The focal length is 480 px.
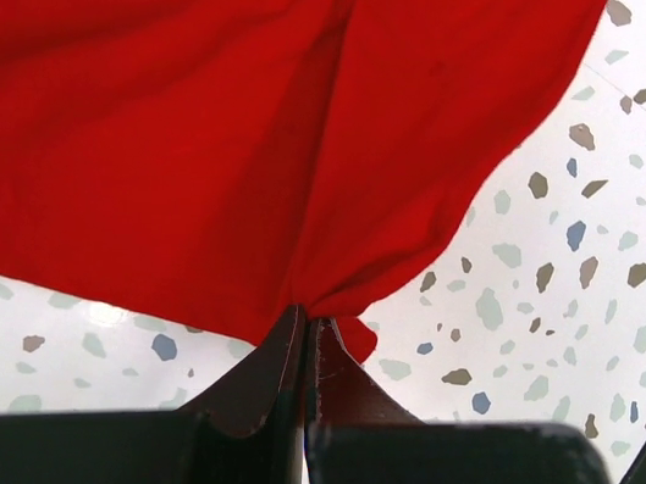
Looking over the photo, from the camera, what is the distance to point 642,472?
332 mm

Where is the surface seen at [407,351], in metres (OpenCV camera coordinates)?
(0.051, 0.066, 0.285)

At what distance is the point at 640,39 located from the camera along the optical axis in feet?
0.89

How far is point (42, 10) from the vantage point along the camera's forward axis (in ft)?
0.69

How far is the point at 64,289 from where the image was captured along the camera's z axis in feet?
0.79

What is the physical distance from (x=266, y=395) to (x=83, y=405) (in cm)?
22.3

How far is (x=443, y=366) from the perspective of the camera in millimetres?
291

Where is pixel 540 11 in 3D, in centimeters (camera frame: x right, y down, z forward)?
(11.6, -12.3, 24.8)

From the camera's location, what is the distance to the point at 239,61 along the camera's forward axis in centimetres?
23.0

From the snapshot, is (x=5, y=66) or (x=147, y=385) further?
(x=147, y=385)

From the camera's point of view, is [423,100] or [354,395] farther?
[423,100]

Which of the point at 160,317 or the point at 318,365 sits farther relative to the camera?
the point at 160,317

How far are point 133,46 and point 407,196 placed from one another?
14.9 centimetres

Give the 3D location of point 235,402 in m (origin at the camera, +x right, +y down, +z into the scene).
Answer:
(-0.014, 0.026, 0.077)

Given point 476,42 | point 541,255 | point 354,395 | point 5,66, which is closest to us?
point 354,395

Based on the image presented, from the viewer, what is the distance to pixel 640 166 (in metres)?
0.29

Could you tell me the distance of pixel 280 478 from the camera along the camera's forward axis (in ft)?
0.21

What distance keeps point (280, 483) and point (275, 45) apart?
212 mm

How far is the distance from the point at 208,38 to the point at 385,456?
0.23 metres

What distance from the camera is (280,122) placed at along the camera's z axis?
242mm

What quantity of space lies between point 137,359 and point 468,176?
8.02 inches

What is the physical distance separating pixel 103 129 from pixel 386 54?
14.2 centimetres

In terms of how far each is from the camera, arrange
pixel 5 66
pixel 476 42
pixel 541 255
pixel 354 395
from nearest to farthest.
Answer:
pixel 354 395 → pixel 5 66 → pixel 476 42 → pixel 541 255
